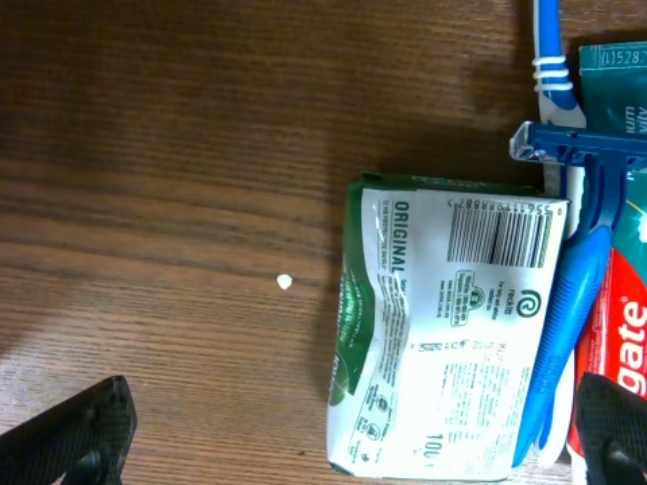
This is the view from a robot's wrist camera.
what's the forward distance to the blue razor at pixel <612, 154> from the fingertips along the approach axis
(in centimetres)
3.5 cm or so.
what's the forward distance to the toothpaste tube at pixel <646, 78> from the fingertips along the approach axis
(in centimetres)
5.4 cm or so.
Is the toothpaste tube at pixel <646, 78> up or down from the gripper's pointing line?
The gripper should go up.
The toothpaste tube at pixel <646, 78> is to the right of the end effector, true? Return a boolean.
True
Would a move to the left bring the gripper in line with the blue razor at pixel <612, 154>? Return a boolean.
False
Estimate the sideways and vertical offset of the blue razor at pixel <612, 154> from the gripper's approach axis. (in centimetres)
Shift 6.6 cm to the right and 4.6 cm up.
